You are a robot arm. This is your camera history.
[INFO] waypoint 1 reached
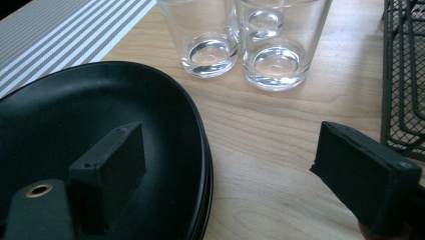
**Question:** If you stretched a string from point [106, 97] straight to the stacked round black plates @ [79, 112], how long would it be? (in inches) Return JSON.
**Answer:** {"value_in": 1.2}

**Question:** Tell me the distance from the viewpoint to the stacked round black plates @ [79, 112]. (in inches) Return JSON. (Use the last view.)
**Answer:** {"value_in": 8.1}

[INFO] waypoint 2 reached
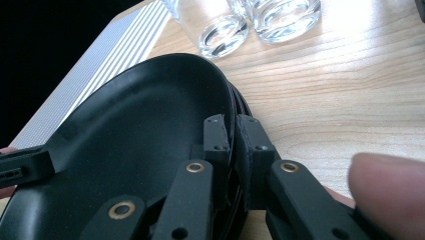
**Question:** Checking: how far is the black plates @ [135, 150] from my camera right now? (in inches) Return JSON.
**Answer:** {"value_in": 7.9}

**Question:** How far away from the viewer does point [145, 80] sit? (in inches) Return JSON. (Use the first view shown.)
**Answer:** {"value_in": 7.4}

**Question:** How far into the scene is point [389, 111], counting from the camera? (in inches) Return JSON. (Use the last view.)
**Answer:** {"value_in": 5.0}

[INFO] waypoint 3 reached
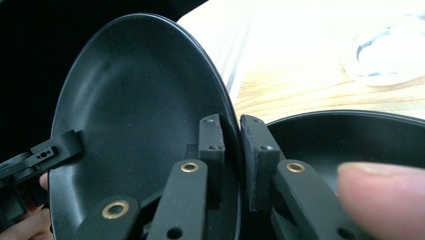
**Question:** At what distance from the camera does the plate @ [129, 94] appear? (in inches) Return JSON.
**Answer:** {"value_in": 7.6}

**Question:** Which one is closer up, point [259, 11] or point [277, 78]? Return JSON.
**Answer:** {"value": "point [277, 78]"}

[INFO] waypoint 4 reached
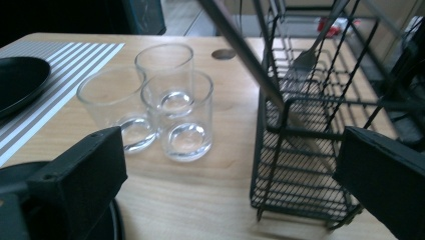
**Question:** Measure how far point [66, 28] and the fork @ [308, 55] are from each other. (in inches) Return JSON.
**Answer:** {"value_in": 63.8}

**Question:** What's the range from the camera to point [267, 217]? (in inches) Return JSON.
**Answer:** {"value_in": 8.1}

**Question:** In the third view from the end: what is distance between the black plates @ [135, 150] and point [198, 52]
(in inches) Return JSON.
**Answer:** {"value_in": 5.7}

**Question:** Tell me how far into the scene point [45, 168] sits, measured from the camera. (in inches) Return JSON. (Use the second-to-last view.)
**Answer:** {"value_in": 8.0}

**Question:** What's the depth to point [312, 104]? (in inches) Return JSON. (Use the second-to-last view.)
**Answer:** {"value_in": 7.6}

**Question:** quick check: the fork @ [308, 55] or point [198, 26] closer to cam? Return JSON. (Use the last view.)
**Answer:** {"value": "fork @ [308, 55]"}

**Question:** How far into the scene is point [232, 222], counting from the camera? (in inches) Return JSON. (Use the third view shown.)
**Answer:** {"value_in": 3.5}

